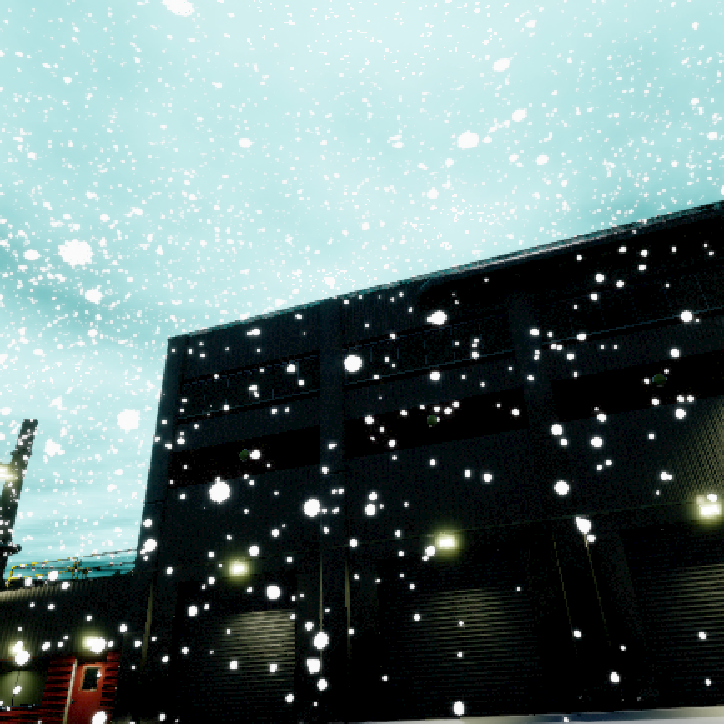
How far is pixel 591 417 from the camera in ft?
58.6

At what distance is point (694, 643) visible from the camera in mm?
15246

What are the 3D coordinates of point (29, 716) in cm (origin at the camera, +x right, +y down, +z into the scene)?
(-1201, 1272, 2271)

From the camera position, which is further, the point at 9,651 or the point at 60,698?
the point at 9,651

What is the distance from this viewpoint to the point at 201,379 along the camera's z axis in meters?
25.2

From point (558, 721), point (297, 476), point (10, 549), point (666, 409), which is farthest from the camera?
point (10, 549)

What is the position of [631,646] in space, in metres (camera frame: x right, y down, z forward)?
(7.67, 7.90, 15.57)

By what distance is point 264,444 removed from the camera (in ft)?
74.5

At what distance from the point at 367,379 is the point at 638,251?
37.2ft

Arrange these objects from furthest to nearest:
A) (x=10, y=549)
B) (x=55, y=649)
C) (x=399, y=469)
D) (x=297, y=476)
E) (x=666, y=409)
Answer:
(x=10, y=549) > (x=55, y=649) > (x=297, y=476) > (x=399, y=469) > (x=666, y=409)

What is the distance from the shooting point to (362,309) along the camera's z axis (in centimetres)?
2307

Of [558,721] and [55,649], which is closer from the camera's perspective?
[558,721]

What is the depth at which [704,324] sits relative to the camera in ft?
56.7

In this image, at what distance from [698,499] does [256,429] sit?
637 inches

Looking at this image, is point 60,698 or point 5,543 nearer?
point 60,698

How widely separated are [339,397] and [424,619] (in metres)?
8.23

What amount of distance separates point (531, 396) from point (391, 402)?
5.38m

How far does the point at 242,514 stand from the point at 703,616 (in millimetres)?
15722

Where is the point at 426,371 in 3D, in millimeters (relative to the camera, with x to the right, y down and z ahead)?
(2588, 253, 20911)

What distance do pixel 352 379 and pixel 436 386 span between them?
3.63 m

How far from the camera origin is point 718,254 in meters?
17.8

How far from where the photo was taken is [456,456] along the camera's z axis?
19345 millimetres

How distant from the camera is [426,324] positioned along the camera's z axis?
21.6m
